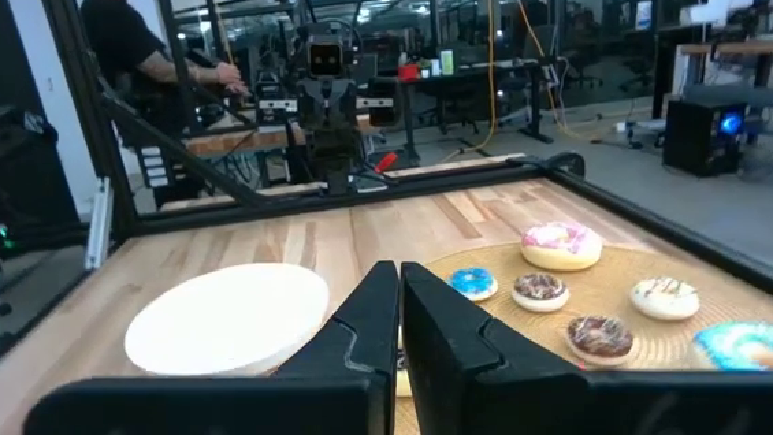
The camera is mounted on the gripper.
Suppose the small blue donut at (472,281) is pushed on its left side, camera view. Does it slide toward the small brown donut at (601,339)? yes
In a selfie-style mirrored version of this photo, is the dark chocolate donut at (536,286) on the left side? yes
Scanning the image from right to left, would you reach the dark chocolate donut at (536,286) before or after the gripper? before
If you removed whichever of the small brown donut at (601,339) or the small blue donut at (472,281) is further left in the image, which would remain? the small brown donut
